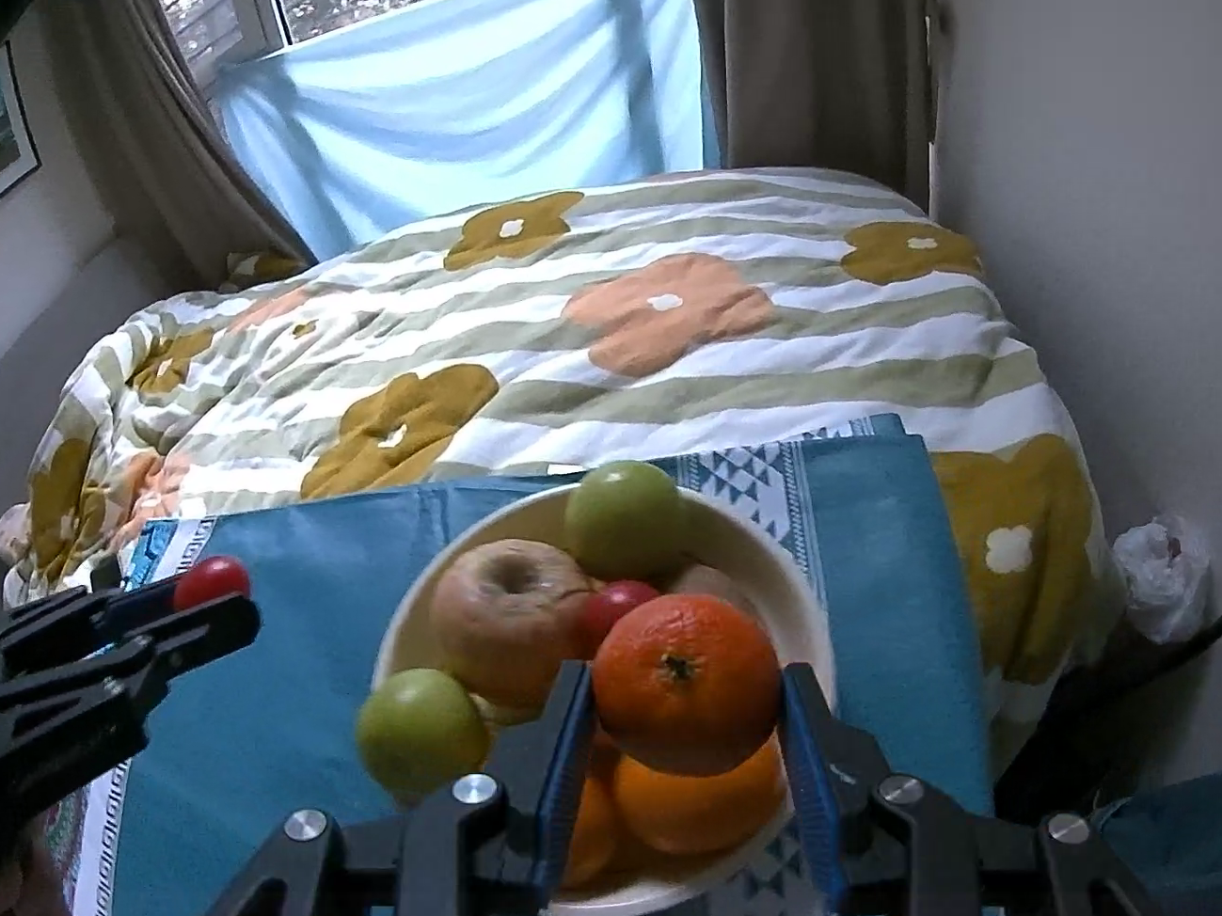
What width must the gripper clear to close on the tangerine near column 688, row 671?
Roughly 4 cm

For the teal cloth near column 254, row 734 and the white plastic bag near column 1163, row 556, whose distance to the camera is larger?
The white plastic bag

